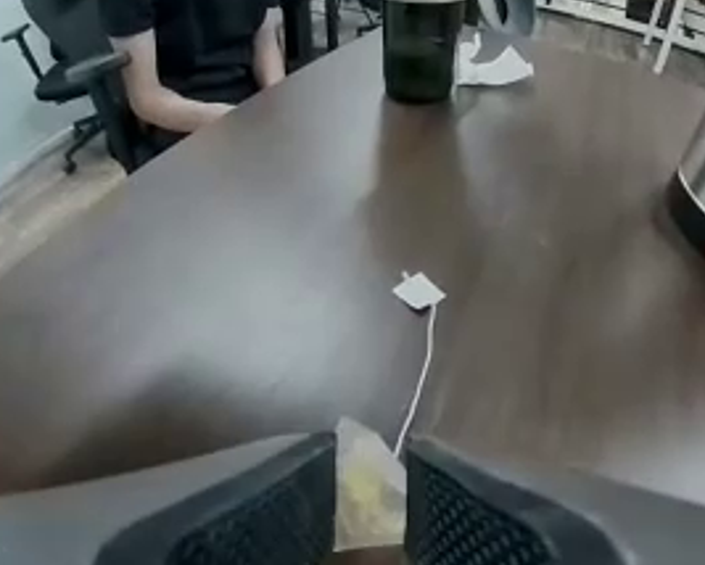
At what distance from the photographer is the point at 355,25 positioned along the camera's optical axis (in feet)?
8.793

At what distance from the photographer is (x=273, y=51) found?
0.801 meters

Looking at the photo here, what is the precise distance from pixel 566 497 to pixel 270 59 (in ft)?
3.094

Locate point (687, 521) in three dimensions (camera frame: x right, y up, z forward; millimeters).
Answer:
(60, -45, 53)

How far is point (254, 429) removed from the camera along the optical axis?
6.92 inches

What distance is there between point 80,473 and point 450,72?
40.3 centimetres

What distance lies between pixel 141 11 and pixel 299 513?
802mm

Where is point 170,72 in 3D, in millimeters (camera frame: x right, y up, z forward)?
(-376, 419, 713)

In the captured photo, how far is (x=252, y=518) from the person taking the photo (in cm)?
7.8

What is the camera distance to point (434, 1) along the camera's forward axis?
28.0 cm

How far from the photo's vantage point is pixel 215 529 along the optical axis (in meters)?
0.068

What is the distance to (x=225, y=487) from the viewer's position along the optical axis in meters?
0.079

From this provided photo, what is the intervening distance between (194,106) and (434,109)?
554mm

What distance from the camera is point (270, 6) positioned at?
2.412 feet

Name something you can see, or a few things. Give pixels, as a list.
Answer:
- small yellowish tea bag (370,495)
- dark wooden table (172,267)
- paper tag (418,291)

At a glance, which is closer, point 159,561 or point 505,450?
point 159,561
